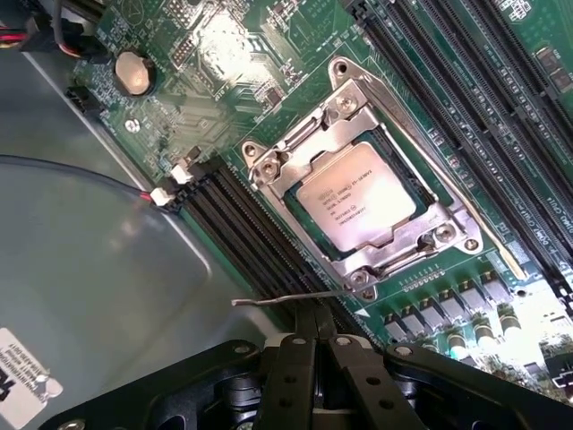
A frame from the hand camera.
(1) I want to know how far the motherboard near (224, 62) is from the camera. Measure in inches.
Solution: Somewhere near 6.3 in.
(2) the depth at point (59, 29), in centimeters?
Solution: 14.9 cm from the camera.
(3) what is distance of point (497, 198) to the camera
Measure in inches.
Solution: Roughly 5.6 in.
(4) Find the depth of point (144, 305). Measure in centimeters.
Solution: It's roughly 16.4 cm from the lens.
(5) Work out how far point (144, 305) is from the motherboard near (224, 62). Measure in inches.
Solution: roughly 4.7 in
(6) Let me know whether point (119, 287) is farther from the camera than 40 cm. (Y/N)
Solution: N.
